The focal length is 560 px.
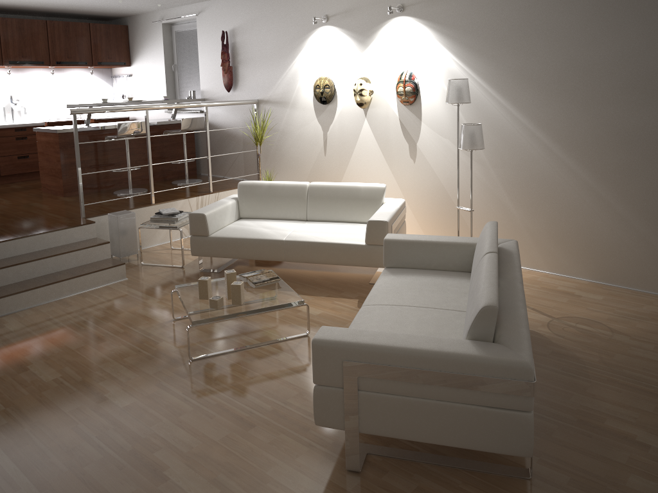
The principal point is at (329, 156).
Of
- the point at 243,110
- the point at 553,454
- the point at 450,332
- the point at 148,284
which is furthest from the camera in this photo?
the point at 243,110

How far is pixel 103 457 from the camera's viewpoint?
8.37 ft

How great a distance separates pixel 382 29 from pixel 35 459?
4.47 m

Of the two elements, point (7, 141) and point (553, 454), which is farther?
point (7, 141)

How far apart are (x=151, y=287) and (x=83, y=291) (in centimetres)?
56

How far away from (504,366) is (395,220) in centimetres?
257

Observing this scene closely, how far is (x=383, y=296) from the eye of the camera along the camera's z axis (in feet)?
10.9

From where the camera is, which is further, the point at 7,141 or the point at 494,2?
the point at 7,141

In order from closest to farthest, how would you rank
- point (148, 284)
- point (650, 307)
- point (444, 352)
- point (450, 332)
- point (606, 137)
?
point (444, 352), point (450, 332), point (650, 307), point (606, 137), point (148, 284)

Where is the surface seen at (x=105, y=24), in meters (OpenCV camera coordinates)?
(-3.39, -2.01, 8.51)

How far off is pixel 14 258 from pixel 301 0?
384 centimetres

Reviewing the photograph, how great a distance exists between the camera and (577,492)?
7.38ft

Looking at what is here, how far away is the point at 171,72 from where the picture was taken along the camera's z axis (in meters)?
8.34

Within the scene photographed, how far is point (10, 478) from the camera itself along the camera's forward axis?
243cm

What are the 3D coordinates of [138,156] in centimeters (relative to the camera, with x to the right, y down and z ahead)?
(-244, 0, 720)

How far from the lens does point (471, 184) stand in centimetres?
453

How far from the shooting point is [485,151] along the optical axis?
5.04 m

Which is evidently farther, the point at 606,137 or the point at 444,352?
the point at 606,137

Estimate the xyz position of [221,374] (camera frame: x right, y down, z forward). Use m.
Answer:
(-0.62, 1.26, 3.26)

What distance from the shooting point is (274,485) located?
2.34 m

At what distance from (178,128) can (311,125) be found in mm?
2192

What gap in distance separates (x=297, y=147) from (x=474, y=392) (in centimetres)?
463

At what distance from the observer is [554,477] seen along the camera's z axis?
2.33m
